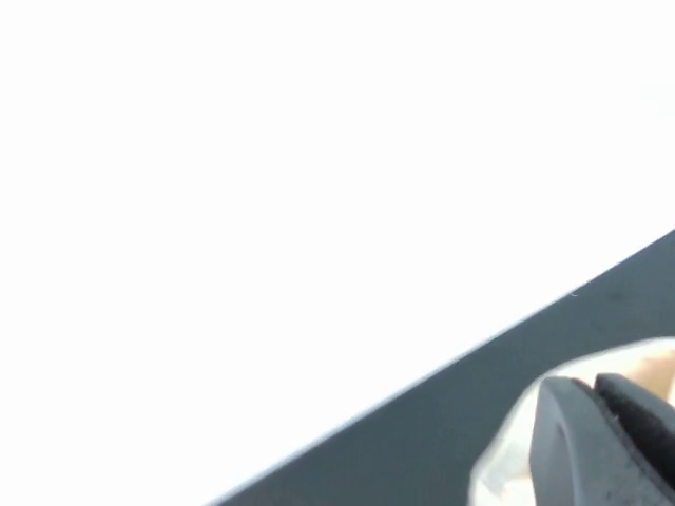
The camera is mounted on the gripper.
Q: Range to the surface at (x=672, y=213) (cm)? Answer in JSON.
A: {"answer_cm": 74.1}
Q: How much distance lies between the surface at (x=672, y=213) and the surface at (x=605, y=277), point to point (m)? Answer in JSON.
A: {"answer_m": 0.137}
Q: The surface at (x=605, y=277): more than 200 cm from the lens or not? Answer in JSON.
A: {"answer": false}
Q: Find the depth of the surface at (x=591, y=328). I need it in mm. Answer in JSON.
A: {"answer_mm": 634}
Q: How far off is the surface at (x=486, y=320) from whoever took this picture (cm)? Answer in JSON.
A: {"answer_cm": 69.1}
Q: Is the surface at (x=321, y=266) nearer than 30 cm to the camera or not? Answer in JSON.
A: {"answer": false}
